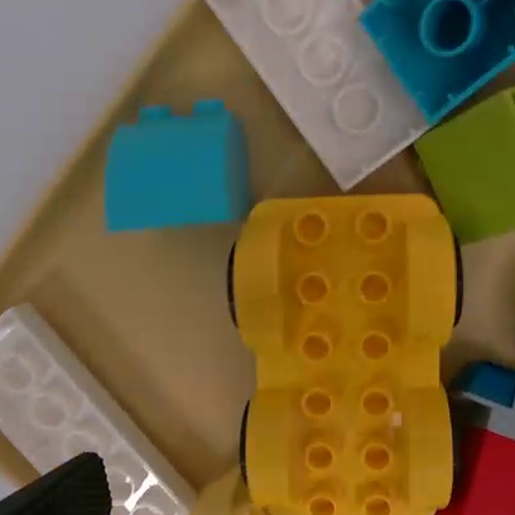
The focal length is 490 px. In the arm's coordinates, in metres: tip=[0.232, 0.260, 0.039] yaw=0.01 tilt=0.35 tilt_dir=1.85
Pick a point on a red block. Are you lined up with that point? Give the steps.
Red block: pixel (495, 490)
Going straight down, the gripper lands at: (331, 410)
Gap right in the image ≈ 0.046 m
Gap up in the image ≈ -0.026 m
Image right, in the arm's axes = (cos(yaw), sin(yaw)) = (cos(0.01), sin(0.01)) = (1.000, 0.010)
Image up, in the arm's axes = (-sin(yaw), cos(yaw)) = (-0.010, 1.000)
Move = gap right × image right + gap up × image up = 0.046 × (1.000, 0.010) + (-0.026) × (-0.010, 1.000) = (0.046, -0.026) m
New position = tip + move = (0.232, 0.260) + (0.046, -0.026) = (0.278, 0.234) m
Distance to move = √(0.046² + (-0.026)²) = 0.053 m
Lined up (within 0.02 m)? 0.053 ≥ 0.02, so no
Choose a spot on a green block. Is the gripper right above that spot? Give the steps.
Green block: pixel (508, 162)
Going straight down, the gripper lands at: (331, 410)
Gap right in the image ≈ 0.044 m
Gap up in the image ≈ 0.064 m
Image right, in the arm's axes = (cos(yaw), sin(yaw)) = (cos(0.01), sin(0.01)) = (1.000, 0.010)
Image up, in the arm's axes = (-sin(yaw), cos(yaw)) = (-0.010, 1.000)
Move = gap right × image right + gap up × image up = 0.044 × (1.000, 0.010) + 0.064 × (-0.010, 1.000) = (0.043, 0.064) m
New position = tip + move = (0.232, 0.260) + (0.043, 0.064) = (0.275, 0.324) m
Distance to move = √(0.043² + 0.064²) = 0.077 m
Lined up (within 0.02 m)? 0.077 ≥ 0.02, so no
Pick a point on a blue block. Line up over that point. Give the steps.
Blue block: pixel (177, 172)
Going straight down, the gripper lands at: (331, 410)
Gap right in the image ≈ -0.041 m
Gap up in the image ≈ 0.063 m
Image right, in the arm's axes = (cos(yaw), sin(yaw)) = (cos(0.01), sin(0.01)) = (1.000, 0.010)
Image up, in the arm's axes = (-sin(yaw), cos(yaw)) = (-0.010, 1.000)
Move = gap right × image right + gap up × image up = -0.041 × (1.000, 0.010) + 0.063 × (-0.010, 1.000) = (-0.042, 0.063) m
New position = tip + move = (0.232, 0.260) + (-0.042, 0.063) = (0.190, 0.323) m
Distance to move = √((-0.042)² + 0.063²) = 0.076 m
Lined up before moving (within 0.02 m)? 0.076 ≥ 0.02, so no
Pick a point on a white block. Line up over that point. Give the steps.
White block: pixel (80, 433)
Going straight down, the gripper lands at: (331, 410)
Gap right in the image ≈ -0.085 m
Gap up in the image ≈ -0.018 m
Image right, in the arm's axes = (cos(yaw), sin(yaw)) = (cos(0.01), sin(0.01)) = (1.000, 0.010)
Image up, in the arm's axes = (-sin(yaw), cos(yaw)) = (-0.010, 1.000)
Move = gap right × image right + gap up × image up = -0.085 × (1.000, 0.010) + (-0.018) × (-0.010, 1.000) = (-0.085, -0.019) m
New position = tip + move = (0.232, 0.260) + (-0.085, -0.019) = (0.147, 0.241) m
Distance to move = √((-0.085)² + (-0.019)²) = 0.087 m
Lined up before moving (within 0.02 m)? 0.087 ≥ 0.02, so no
